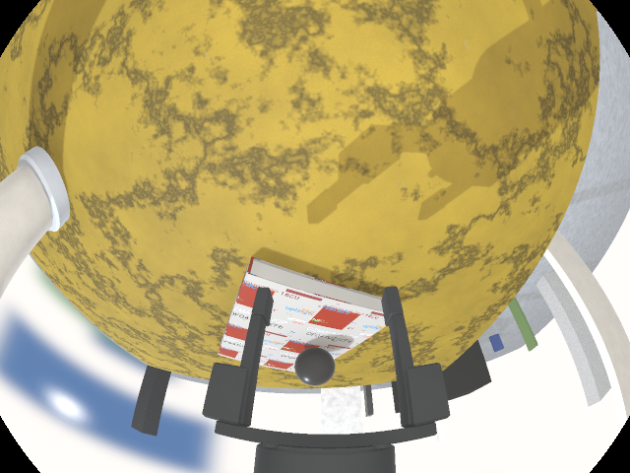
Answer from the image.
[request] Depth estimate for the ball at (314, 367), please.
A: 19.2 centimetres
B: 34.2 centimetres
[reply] A
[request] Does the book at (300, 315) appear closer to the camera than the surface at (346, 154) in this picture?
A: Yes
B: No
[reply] B
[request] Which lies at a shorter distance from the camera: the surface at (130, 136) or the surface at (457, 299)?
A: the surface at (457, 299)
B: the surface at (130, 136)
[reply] B
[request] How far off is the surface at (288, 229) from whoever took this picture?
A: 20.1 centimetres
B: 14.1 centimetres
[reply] B
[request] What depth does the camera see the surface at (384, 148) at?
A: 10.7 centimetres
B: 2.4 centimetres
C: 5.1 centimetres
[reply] A
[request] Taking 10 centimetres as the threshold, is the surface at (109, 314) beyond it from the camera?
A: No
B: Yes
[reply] B
